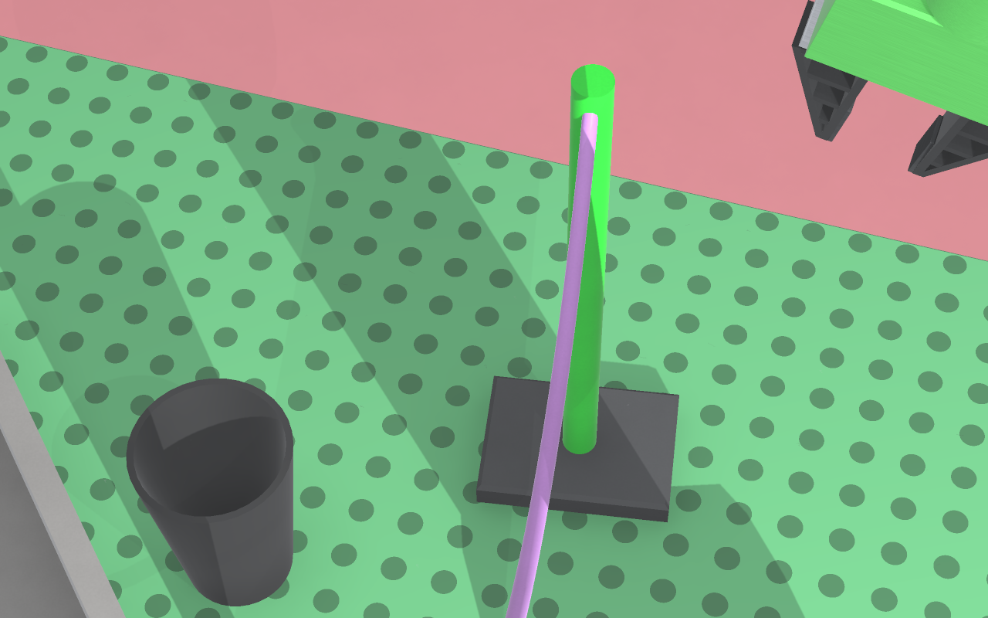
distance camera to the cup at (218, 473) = 85 centimeters.
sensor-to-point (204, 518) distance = 77 centimeters.
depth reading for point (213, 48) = 220 centimeters.
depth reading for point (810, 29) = 69 centimeters.
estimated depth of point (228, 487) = 86 centimeters.
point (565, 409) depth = 85 centimeters.
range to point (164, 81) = 102 centimeters.
